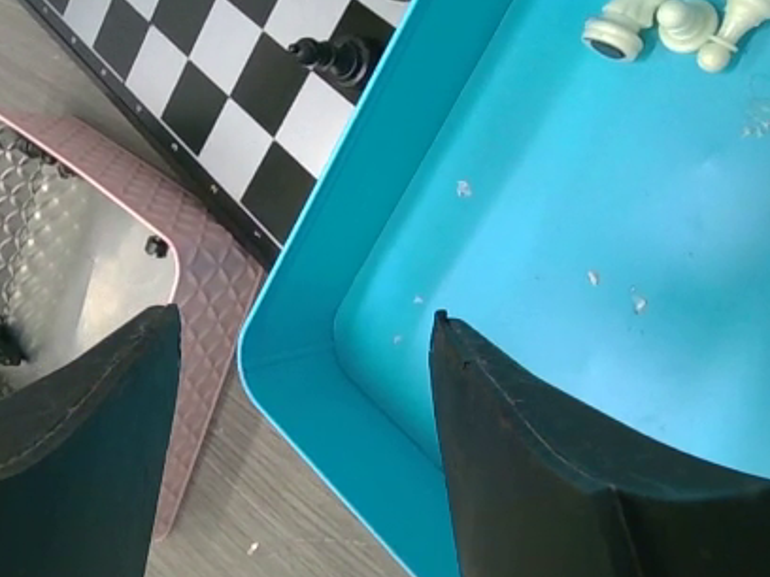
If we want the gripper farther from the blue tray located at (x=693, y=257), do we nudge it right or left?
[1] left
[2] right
1
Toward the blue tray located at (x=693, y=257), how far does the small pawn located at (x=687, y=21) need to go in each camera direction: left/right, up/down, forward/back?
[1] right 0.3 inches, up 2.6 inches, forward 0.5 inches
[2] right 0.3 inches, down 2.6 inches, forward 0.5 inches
2
